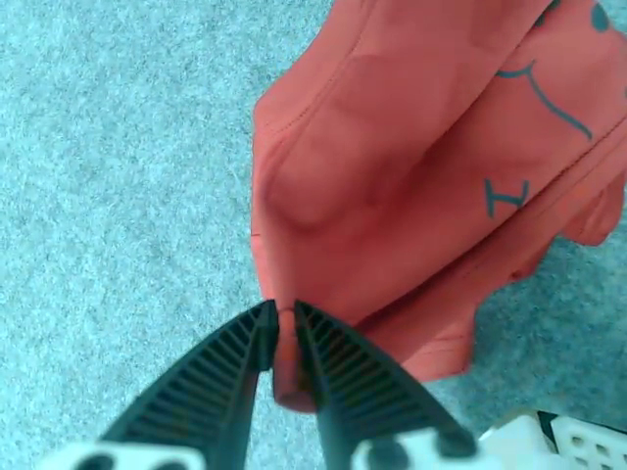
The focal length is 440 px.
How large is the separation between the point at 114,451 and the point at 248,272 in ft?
0.663

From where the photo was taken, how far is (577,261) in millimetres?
216

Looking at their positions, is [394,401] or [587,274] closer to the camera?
[394,401]

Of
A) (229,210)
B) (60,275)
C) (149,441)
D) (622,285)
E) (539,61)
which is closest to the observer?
(149,441)

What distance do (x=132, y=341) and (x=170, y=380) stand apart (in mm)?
230

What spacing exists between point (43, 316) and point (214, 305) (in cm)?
14.4

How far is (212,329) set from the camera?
0.281 m

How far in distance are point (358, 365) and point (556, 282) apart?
0.162 meters

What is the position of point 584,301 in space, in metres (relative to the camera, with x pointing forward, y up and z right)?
(0.215, -0.032, 0.132)

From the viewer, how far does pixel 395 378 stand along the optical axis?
94 mm

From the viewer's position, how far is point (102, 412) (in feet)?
1.016

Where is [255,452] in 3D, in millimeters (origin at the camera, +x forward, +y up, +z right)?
(272, -133, -35)

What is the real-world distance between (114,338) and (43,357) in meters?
0.068

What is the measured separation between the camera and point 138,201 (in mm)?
300

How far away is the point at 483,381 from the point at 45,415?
12.09 inches

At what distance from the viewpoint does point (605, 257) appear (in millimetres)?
212

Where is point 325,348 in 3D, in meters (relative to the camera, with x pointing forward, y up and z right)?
(0.110, -0.028, 0.003)

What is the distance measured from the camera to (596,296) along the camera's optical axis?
8.40 inches

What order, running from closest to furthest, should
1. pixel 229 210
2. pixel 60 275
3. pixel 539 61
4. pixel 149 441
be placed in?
pixel 149 441
pixel 539 61
pixel 229 210
pixel 60 275

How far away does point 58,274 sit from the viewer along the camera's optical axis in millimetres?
323

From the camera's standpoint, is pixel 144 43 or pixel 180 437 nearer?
pixel 180 437

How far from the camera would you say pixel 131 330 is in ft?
0.989
